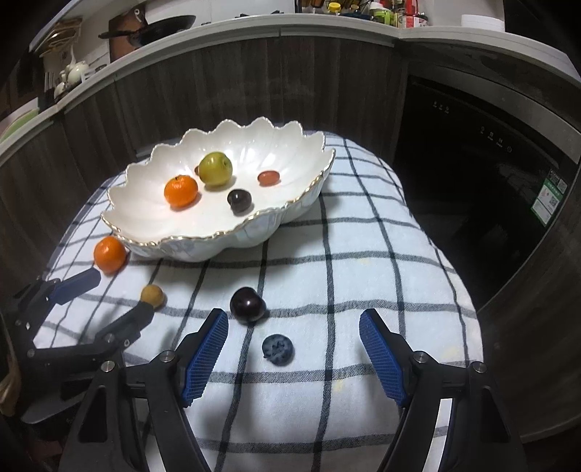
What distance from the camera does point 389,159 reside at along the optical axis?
74.3 cm

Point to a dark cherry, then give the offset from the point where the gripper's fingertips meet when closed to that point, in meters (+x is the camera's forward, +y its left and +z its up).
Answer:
(247, 304), offset (0.027, 0.035, -0.003)

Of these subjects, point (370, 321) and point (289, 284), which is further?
point (289, 284)

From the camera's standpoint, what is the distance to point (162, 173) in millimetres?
291

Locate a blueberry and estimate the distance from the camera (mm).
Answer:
[278,349], 139 mm

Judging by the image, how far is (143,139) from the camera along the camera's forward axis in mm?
623

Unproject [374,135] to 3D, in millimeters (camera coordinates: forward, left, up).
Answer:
(690, -291, 411)

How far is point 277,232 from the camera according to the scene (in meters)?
0.23

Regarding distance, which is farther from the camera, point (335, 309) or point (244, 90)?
point (244, 90)

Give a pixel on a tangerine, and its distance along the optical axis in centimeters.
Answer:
(110, 254), 18.9 centimeters

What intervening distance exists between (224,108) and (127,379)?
75.8cm

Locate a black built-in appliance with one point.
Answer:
(490, 163)

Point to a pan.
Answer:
[159, 25]

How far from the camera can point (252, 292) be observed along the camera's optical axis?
0.535 ft

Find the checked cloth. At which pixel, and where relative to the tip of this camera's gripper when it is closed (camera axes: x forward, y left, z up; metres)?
(363, 254), offset (0.076, -0.065, 0.032)

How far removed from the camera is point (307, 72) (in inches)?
20.64

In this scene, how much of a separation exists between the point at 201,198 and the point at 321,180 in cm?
17.6

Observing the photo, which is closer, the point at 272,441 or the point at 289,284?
the point at 272,441

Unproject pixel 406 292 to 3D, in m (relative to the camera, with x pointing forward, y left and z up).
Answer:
(0.172, -0.096, -0.036)

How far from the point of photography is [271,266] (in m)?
0.20

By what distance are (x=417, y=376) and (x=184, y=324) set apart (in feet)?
0.56

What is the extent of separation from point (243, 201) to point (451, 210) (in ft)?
1.66

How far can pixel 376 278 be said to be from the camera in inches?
7.29
